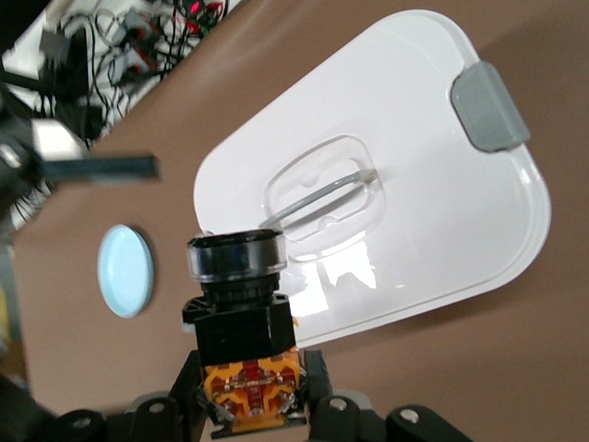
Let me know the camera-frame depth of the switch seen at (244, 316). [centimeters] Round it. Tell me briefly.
Depth: 13 centimeters.
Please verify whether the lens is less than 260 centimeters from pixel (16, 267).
Yes.
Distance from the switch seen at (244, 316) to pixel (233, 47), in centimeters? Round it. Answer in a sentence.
They're about 60 centimeters apart.
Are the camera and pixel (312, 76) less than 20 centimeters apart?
No.
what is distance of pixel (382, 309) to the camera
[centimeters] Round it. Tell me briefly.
Looks like 34 centimeters.
